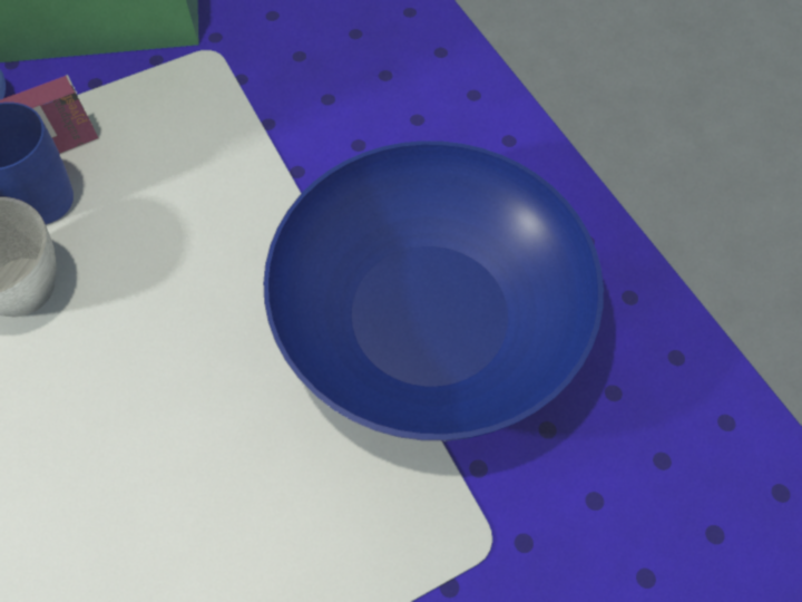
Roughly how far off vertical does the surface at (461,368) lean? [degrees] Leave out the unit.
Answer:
90
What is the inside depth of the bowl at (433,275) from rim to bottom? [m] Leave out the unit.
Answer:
0.045
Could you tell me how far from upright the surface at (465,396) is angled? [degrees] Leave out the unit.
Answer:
56
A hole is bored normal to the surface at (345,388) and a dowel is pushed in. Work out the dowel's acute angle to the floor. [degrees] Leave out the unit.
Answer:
48
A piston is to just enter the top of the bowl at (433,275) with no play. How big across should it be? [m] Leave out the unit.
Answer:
0.178
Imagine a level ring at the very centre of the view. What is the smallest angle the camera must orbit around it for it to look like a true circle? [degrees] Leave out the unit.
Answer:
27
